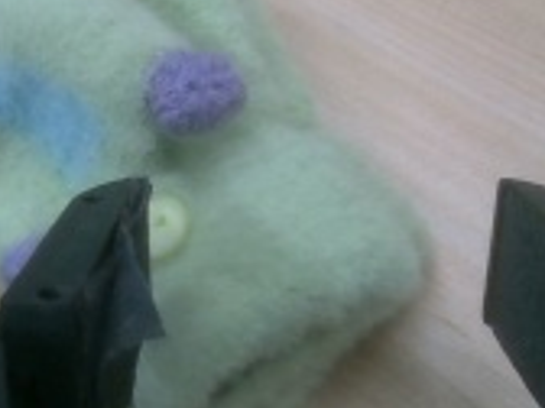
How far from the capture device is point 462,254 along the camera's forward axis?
142mm

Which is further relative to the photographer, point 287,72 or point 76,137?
point 287,72

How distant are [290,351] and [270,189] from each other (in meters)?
0.030

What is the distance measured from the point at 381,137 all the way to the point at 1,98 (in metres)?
0.080

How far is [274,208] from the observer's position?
12.8 cm

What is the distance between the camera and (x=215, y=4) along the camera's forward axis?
0.153 metres

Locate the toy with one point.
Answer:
(105,166)

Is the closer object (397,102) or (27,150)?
(27,150)

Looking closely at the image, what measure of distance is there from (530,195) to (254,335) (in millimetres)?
52

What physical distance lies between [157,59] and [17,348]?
6.9cm

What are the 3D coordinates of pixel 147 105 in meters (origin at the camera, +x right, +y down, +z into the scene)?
(-0.022, -0.018, 0.124)

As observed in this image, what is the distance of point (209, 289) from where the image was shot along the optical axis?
12.4 centimetres

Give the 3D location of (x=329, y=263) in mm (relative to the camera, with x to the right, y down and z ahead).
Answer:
(10, 10, 125)

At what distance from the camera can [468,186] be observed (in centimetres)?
14.8

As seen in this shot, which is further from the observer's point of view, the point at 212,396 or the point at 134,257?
the point at 212,396

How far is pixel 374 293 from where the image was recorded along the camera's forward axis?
13.1cm

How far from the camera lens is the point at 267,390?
0.440 feet

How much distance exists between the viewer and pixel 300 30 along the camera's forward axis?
176 millimetres
